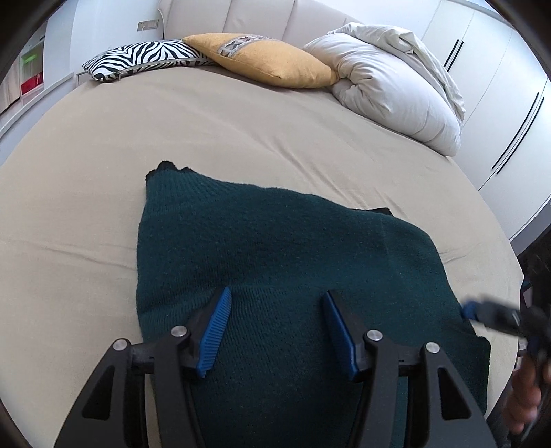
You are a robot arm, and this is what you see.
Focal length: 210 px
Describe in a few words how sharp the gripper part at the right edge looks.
blurry, out of focus
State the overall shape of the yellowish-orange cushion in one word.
rectangular
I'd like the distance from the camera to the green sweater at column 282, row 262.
12.4 centimeters
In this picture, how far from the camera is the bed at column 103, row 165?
15.1 centimeters
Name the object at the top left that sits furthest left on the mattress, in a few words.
zebra-striped pillow
